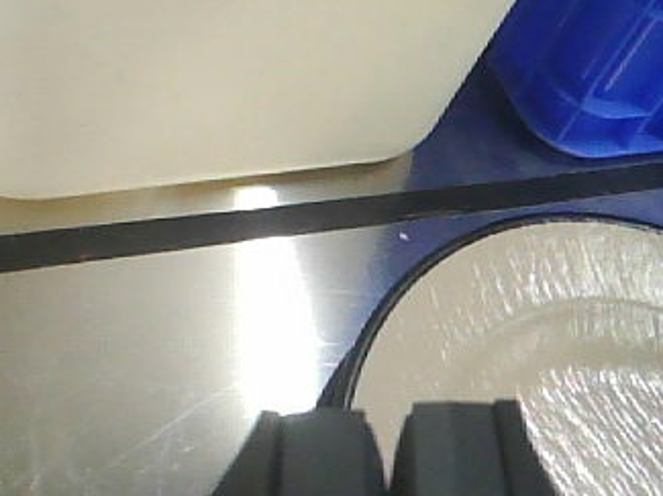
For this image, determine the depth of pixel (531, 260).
32.8 cm.
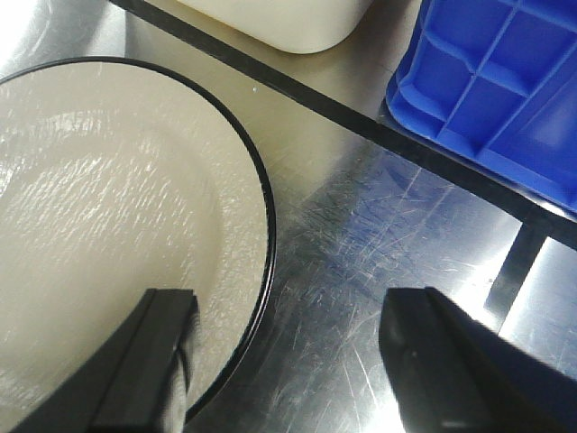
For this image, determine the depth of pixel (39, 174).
29.2 cm.
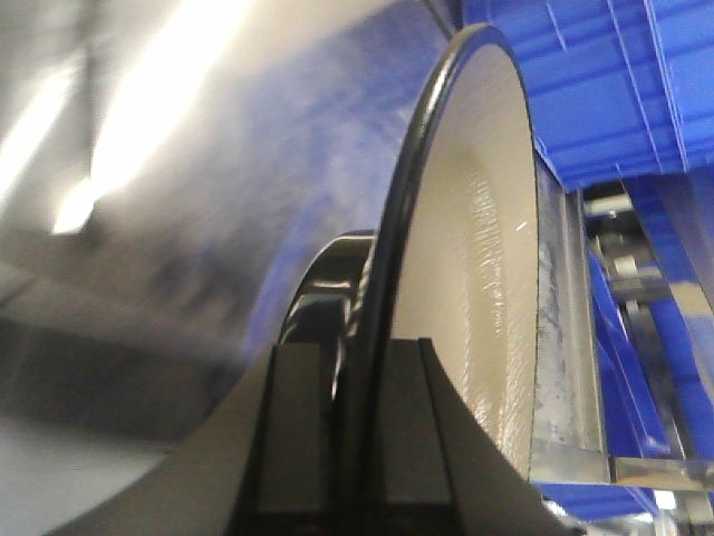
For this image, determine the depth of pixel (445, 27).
54.1 cm.
